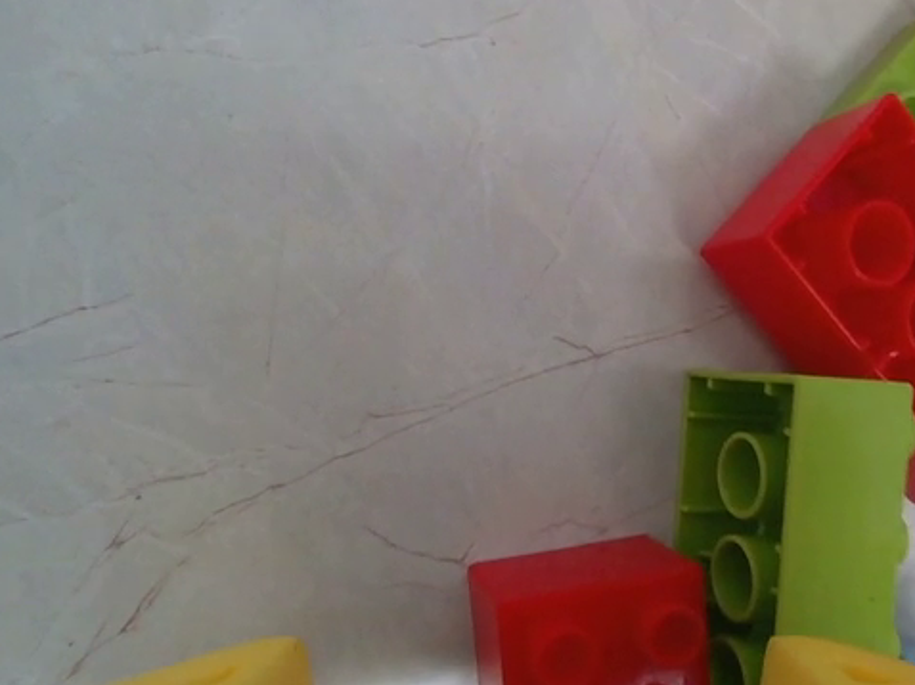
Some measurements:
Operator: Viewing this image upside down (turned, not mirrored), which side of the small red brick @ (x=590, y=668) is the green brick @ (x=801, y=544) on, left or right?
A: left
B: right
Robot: A
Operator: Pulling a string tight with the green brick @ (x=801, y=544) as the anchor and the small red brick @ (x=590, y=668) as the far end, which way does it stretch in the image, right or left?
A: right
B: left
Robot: B
